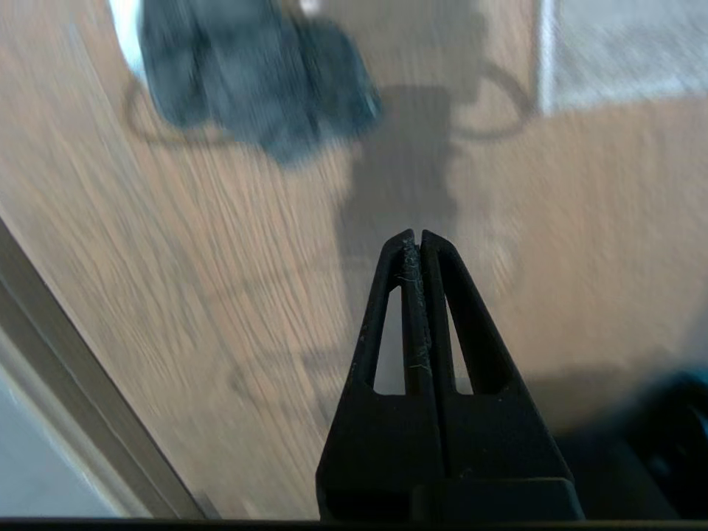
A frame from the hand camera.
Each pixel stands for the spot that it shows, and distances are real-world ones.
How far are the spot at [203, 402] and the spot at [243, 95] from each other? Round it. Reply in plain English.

Taking depth into account, the spot at [203, 402] and the spot at [243, 95] are 35 cm apart.

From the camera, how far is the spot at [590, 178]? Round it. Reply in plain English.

Judging by eye, the spot at [590, 178] is 36 cm from the camera.

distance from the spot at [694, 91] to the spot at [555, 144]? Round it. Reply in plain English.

The spot at [694, 91] and the spot at [555, 144] sit about 10 cm from each other.

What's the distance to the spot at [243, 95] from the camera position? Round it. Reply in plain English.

The spot at [243, 95] has a depth from the camera of 25 cm.

